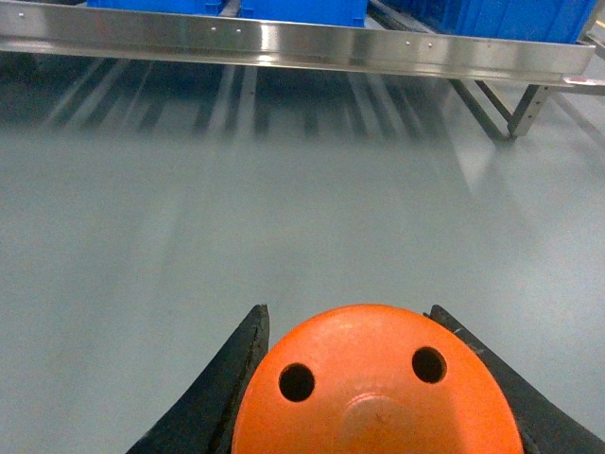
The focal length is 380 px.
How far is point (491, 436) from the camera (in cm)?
7.2
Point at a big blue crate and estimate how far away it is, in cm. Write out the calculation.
Position in the image: (347, 13)
Edges: (241, 13), (365, 13)
Size in the image = 365 - 241 = 124 px
Physical size ≈ 30.8 cm
Distance from the camera = focal length · physical size / size in the image = 380 · 30.8 / 124 = 94.4 cm
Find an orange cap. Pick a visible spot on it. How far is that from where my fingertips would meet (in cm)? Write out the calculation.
Where the fingertips would meet: at (342, 322), depth ≈ 10.1 cm
Orange cap: at (366, 378), depth ≈ 6.4 cm
Ahead = object depth - fingertip depth = 6.4 - 10.1 = -3.7 cm
Right of the fingertips ≈ 0.1 cm
Down from the fingertips ≈ 0.1 cm
Straight-line distance = √(ahead² + right² + down²) = √((-3.7)² + 0.1² + 0.1²) = 3.7 cm
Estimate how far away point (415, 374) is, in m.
0.07
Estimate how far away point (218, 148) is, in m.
1.17
